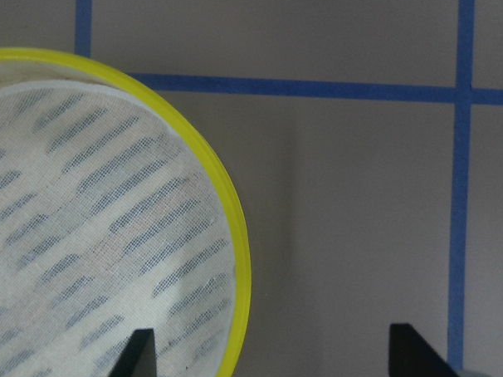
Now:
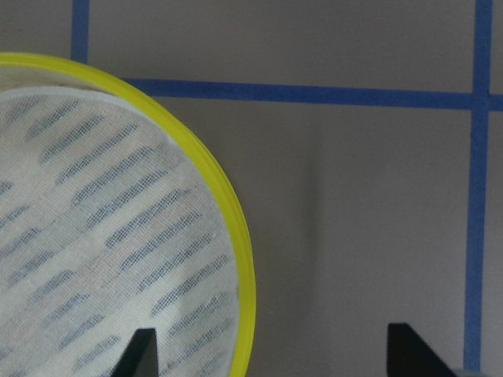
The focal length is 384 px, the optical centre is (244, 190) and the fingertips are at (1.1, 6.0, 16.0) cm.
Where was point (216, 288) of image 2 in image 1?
[213, 269]
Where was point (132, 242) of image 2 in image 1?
[134, 227]
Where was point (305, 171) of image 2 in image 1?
[298, 161]
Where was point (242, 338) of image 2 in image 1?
[238, 316]
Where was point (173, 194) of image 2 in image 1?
[173, 182]
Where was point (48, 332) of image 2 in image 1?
[55, 312]
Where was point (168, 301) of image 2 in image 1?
[168, 283]
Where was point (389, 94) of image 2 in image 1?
[376, 88]
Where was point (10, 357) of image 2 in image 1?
[19, 336]
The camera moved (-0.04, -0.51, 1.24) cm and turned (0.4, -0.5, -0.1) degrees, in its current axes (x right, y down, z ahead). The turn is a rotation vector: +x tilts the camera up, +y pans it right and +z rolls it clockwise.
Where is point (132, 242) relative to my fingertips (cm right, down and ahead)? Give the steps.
Match in image 1: (134, 227)
Lens distortion: small, but the point shifts too little to triangulate reliably
Depth by eye: about 20.5 cm
Right of the camera = (x - centre x) * depth / focal length = (132 - 244) * 20.5 / 384 = -6.0 cm
Down from the camera = (y - centre y) * depth / focal length = (242 - 190) * 20.5 / 384 = 2.8 cm
Offset = (right, down, depth) - fingertips = (-6.0, 2.8, 20.5) - (1.1, 6.0, 16.0) = (-7.1, -3.2, 4.5) cm
Between the fingers? no
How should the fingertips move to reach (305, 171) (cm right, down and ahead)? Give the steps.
Match in image 1: (298, 161)
Lens distortion: small
Without the rotation = (298, 161) rotated by (-0.4, 0.5, 0.1) degrees = (301, 164)
Shift in y = 164 - 171 = -7 px, too small to triangulate
Depth by eye: about 22.4 cm
Right of the camera = (x - centre x) * depth / focal length = (305 - 244) * 22.4 / 384 = 3.6 cm
Down from the camera = (y - centre y) * depth / focal length = (171 - 190) * 22.4 / 384 = -1.1 cm
Offset = (right, down, depth) - fingertips = (3.6, -1.1, 22.4) - (1.1, 6.0, 16.0) = (2.5, -7.1, 6.4) cm
Between the fingers? no
